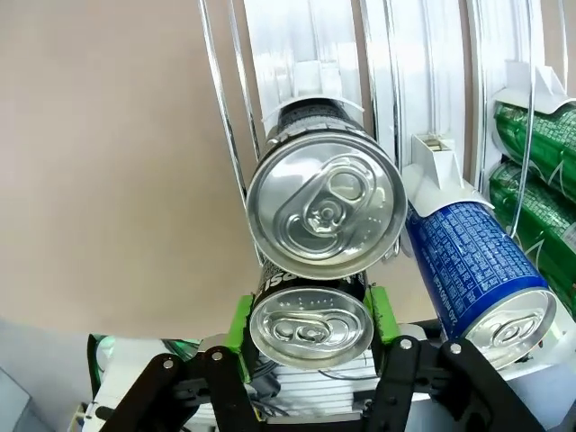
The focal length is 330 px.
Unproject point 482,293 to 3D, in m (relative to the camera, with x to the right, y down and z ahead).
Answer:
(0.073, 0.028, 0.105)

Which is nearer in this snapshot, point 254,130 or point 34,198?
point 254,130

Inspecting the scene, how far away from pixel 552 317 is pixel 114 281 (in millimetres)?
342

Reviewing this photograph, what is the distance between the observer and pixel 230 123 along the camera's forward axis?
0.697ft

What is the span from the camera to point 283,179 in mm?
98

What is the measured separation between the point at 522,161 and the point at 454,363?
154 mm

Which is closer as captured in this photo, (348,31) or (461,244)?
(461,244)

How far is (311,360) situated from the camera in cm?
13.2

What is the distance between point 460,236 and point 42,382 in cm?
342.7

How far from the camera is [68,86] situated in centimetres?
19.9

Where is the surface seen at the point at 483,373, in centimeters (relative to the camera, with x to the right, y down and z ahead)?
(6.0, 4.7, 8.0)

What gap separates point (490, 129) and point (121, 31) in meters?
0.27

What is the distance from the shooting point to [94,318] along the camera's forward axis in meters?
0.32

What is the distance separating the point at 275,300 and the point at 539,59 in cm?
24.4

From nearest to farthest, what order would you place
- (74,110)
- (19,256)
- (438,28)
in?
(438,28) < (74,110) < (19,256)

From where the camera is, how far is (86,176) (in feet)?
0.78

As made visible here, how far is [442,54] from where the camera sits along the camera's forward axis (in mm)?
175

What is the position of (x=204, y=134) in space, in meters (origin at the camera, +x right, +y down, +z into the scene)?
(-0.057, -0.059, 0.217)

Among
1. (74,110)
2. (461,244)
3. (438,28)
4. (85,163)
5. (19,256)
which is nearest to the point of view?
(461,244)

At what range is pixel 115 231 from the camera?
0.26 meters

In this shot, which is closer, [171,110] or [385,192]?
[385,192]

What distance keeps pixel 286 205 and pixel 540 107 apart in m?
0.16

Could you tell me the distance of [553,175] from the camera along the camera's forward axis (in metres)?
0.13
